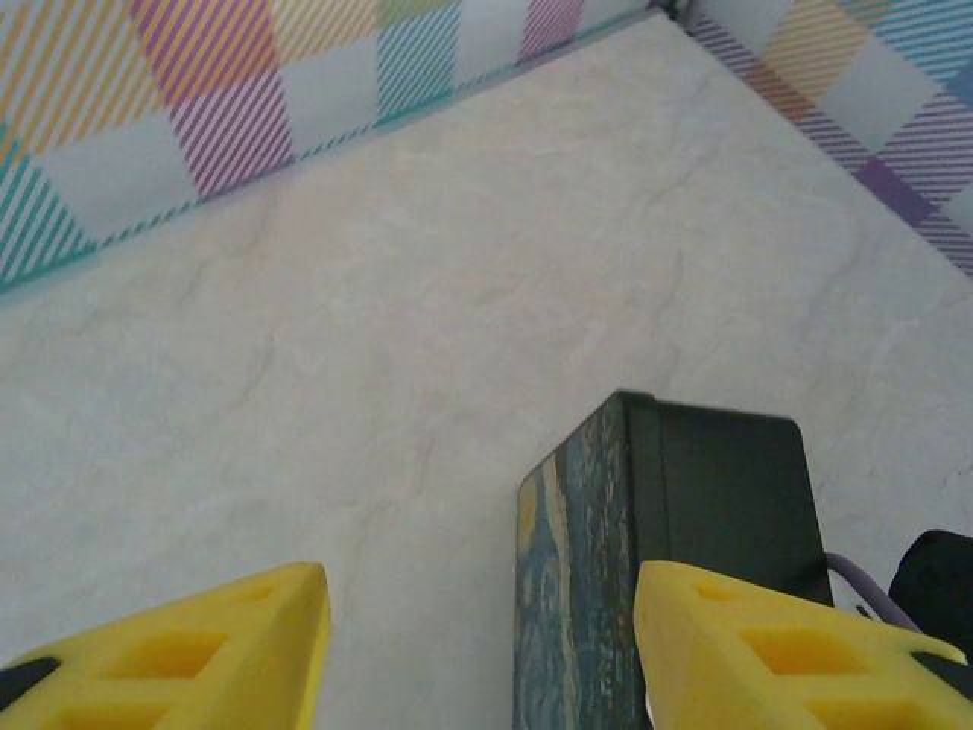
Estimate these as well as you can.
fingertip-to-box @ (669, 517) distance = 0.164 metres
